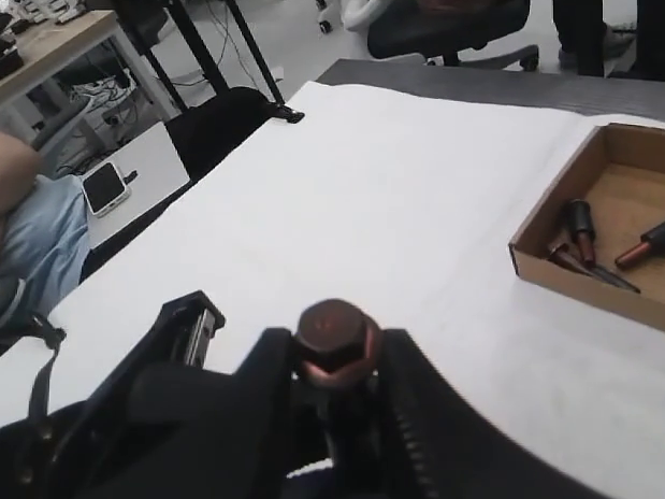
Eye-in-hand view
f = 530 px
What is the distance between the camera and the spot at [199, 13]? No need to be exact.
3574 millimeters
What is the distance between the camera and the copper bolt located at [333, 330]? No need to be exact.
114 millimeters
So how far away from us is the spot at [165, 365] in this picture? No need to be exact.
173 millimeters
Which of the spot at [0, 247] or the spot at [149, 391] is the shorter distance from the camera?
the spot at [149, 391]
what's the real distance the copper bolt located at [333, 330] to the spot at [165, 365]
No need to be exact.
83 millimeters
